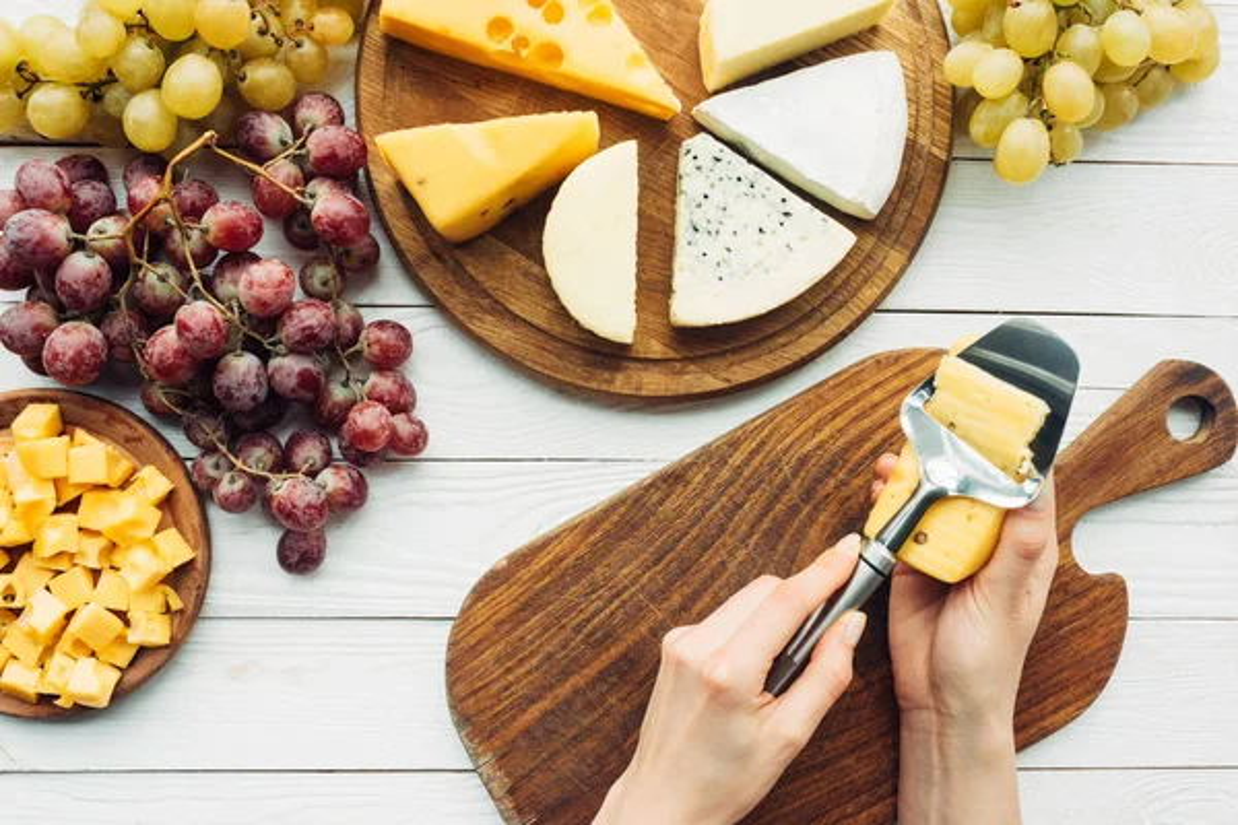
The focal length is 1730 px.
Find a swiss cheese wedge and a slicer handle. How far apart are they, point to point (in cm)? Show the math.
Swiss cheese wedge: at (485, 166), depth ≈ 89.3 cm
Slicer handle: at (830, 613), depth ≈ 82.8 cm
Offset in the image plane ≈ 28.1 cm
Depth offset = 89.3 − 82.8 = 6.5 cm
Total distance = √(offset in the image plane² + depth offset²) = √(28.1² + 6.5²) = 28.8 cm
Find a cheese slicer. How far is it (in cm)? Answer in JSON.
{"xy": [952, 469], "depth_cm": 83.2}
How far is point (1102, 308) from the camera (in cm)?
96.8
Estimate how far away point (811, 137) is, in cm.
92.9
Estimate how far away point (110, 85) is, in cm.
89.1
